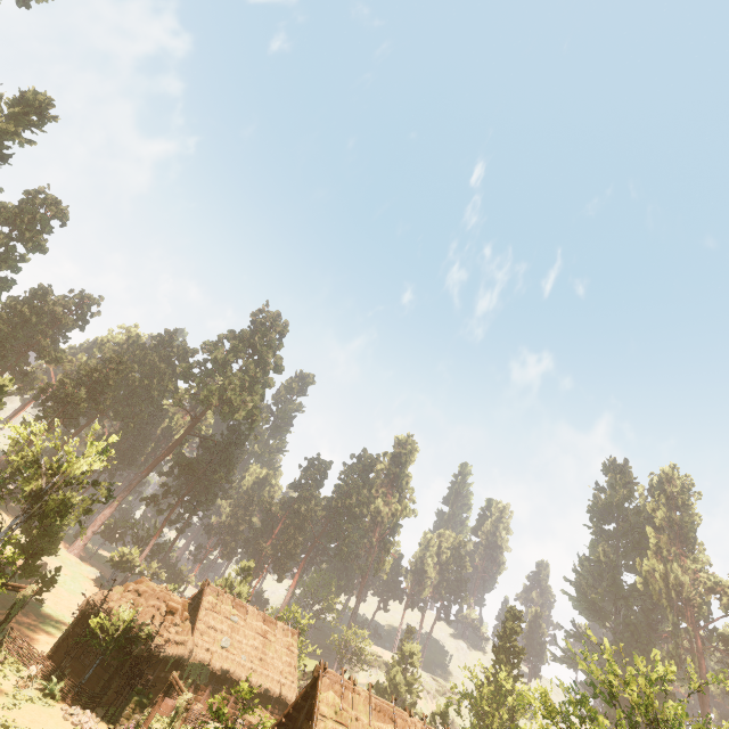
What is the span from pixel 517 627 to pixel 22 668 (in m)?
55.9

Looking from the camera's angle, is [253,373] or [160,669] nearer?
[160,669]

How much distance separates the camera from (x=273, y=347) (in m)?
78.8

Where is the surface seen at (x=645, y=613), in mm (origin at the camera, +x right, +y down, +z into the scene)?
(55800, 49461, 72438)

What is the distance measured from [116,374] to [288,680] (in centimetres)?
5065

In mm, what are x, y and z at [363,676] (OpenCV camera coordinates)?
(-123, 67520, 79000)

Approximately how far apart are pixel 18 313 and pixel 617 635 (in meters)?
120

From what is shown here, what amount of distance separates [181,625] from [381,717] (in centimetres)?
1772

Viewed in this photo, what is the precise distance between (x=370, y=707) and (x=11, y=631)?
27785mm

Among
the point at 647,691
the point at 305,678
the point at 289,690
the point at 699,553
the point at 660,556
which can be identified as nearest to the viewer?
the point at 647,691

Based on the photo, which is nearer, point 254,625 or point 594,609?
point 254,625

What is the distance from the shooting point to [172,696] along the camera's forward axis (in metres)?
28.7

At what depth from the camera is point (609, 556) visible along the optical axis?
78438mm

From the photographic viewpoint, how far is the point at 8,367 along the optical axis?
55625 millimetres

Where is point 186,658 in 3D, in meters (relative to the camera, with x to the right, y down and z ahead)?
(-14.08, 23.25, 28.78)

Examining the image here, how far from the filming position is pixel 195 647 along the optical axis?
1206 inches

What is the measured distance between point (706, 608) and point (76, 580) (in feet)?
330

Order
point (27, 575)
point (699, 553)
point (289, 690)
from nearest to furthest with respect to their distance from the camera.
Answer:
point (27, 575)
point (289, 690)
point (699, 553)

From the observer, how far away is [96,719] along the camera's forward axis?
21359mm

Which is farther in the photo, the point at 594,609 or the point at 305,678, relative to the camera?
the point at 594,609

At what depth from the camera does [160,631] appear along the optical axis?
88.3ft

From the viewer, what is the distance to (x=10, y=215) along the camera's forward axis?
44281 millimetres

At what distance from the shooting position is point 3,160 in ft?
125
